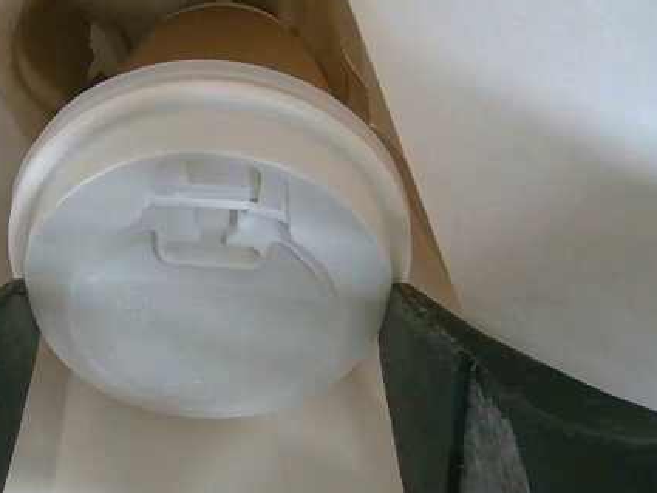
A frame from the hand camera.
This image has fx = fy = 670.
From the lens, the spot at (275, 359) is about 15 cm away.
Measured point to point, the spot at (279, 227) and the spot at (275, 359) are 4 cm apart.
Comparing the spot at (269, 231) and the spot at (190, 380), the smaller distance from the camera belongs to the spot at (269, 231).
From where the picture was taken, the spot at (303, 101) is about 13 cm away.
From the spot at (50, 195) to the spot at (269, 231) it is 4 cm.
